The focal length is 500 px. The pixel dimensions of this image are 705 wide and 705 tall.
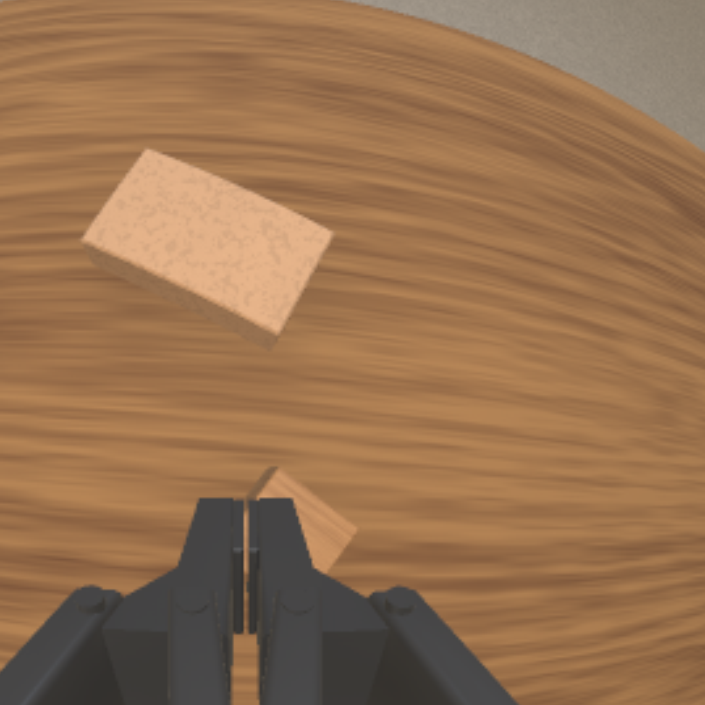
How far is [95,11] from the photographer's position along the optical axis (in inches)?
7.36

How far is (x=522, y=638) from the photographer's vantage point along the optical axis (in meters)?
0.170

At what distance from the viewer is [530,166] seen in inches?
8.82

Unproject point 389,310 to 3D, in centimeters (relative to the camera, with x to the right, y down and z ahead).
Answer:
(1.4, -1.5, 18.3)

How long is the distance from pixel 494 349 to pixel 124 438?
0.139m

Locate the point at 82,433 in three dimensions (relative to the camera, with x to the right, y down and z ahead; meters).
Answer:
(-0.087, 0.024, 0.143)

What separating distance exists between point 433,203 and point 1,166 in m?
0.174

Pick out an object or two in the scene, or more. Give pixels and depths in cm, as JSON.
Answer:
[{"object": "box", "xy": [208, 247], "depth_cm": 14.7}]

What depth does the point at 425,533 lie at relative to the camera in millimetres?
168

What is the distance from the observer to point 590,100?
0.258 meters

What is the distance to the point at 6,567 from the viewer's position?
0.124 meters

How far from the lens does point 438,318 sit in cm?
18.8

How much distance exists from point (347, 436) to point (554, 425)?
0.089 metres

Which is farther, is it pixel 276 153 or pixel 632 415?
pixel 632 415

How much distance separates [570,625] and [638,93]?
95.23 inches

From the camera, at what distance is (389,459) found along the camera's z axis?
170 mm
